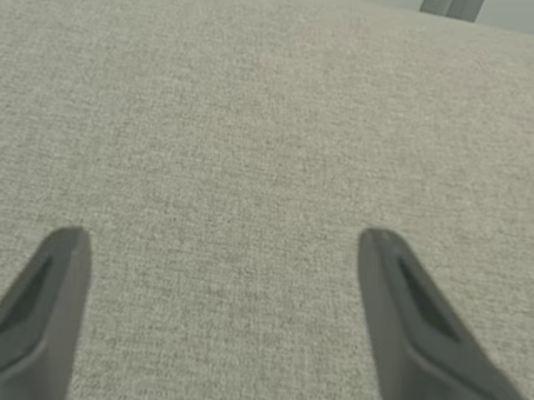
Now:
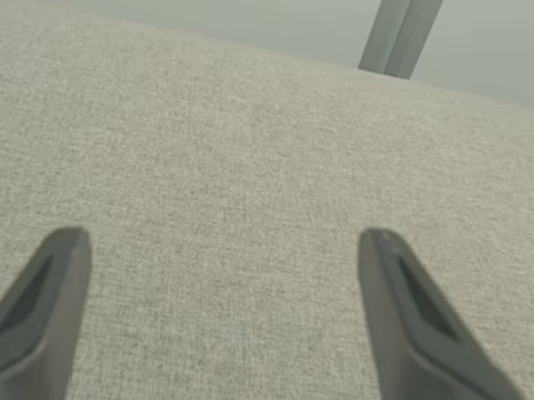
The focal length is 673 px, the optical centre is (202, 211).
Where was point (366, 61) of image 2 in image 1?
[430, 0]
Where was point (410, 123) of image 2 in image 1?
[492, 68]
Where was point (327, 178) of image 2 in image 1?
[410, 126]
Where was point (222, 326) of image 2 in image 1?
[310, 282]
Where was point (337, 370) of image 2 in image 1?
hidden
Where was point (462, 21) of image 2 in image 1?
out of view
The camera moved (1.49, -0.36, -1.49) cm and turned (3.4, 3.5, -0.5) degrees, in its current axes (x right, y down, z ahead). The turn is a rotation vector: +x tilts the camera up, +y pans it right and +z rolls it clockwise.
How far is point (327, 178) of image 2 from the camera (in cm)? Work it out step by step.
In image 1: (410, 126)
Lens distortion: small
With the camera's turn undone = (410, 126) rotated by (-3.4, -3.5, 0.5) degrees = (365, 169)
Shift in x = 365 − 327 = 38 px
Pixels from centre = 365 − 202 = 163 px
Depth = (focal length × move right − pixels from centre × move ahead) / shift = (673 × 1.49 − 163 × (-1.49)) / 38 = (1002.77 − (-242.87)) / 38 = 1245.64 / 38 = 32.8 cm
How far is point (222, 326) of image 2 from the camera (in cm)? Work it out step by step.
In image 1: (310, 282)
Lens distortion: small
With the camera's turn undone = (310, 282) rotated by (-3.4, -3.5, 0.5) degrees = (268, 323)
Shift in x = 268 − 222 = 46 px
Pixels from centre = 268 − 202 = 66 px
Depth = (focal length × move right − pixels from centre × move ahead) / shift = (673 × 1.49 − 66 × (-1.49)) / 46 = (1002.77 − (-98.34)) / 46 = 1101.11 / 46 = 23.9 cm
